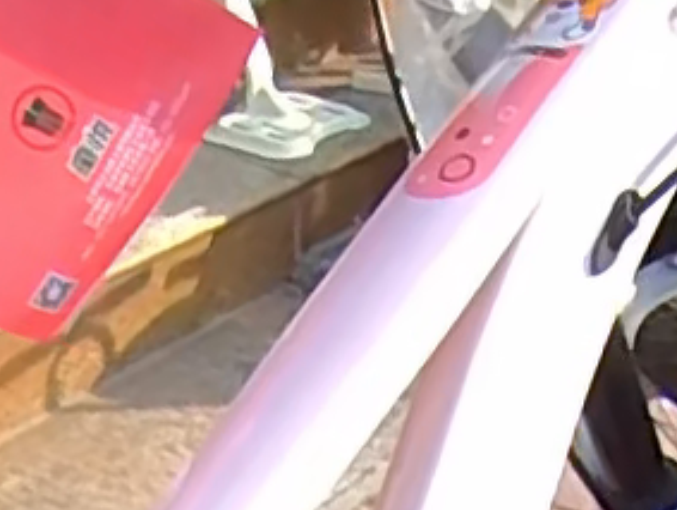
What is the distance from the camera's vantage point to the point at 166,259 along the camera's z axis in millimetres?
1627

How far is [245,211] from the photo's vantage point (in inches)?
66.16

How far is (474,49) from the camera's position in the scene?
1603 millimetres

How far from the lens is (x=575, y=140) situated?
1.407ft

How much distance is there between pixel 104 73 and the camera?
1.485 feet

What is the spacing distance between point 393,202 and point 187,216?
1252 mm

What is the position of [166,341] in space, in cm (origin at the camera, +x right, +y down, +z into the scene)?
(-21.5, 10.8, 166.5)

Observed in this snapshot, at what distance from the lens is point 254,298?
175.4 centimetres

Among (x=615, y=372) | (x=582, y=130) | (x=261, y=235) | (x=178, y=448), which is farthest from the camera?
(x=261, y=235)

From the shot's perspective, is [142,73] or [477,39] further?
[477,39]

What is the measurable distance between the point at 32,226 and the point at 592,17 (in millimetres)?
197

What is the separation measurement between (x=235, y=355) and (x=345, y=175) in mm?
283

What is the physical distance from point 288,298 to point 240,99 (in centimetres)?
30.5

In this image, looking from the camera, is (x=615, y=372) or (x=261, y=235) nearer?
(x=615, y=372)

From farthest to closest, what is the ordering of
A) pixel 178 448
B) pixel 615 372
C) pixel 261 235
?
pixel 261 235
pixel 178 448
pixel 615 372

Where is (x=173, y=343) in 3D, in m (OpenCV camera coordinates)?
(-0.205, 0.110, 1.657)

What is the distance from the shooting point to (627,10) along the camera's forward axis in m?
0.437

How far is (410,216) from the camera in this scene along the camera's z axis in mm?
407

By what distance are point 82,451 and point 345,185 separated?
1.691 ft

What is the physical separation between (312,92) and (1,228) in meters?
1.514

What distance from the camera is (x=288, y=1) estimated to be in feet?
6.357

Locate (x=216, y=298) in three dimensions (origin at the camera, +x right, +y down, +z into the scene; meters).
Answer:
(-0.157, 0.055, 1.712)

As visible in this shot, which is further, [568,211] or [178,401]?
[178,401]
